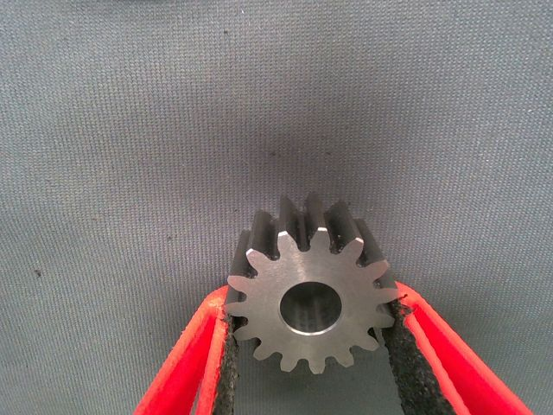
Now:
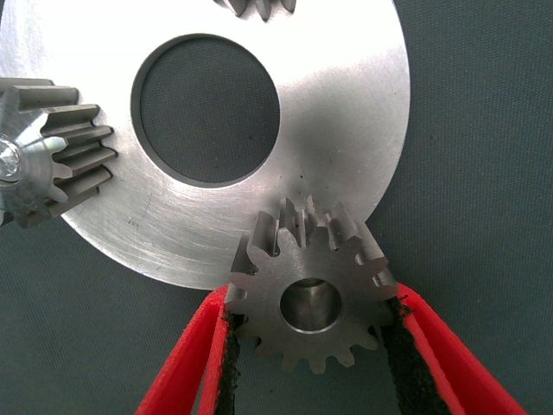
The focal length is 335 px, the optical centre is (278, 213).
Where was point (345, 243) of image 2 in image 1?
on the gripper
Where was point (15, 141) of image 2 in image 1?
out of view
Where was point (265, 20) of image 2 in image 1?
out of view
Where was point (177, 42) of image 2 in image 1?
out of view
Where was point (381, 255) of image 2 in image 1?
on the gripper
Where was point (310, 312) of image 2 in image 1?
moved
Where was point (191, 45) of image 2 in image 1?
out of view
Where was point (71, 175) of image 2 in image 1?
out of view
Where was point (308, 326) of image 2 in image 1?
moved
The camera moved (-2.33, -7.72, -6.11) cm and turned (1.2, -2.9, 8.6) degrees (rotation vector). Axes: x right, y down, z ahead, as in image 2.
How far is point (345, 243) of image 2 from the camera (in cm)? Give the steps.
Match in image 1: it moves with the camera, so can't triangulate
Depth by eye ≈ 7.4 cm
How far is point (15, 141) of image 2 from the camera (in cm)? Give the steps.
Match in image 1: out of view, so can't triangulate
Depth by eye ≈ 8.9 cm
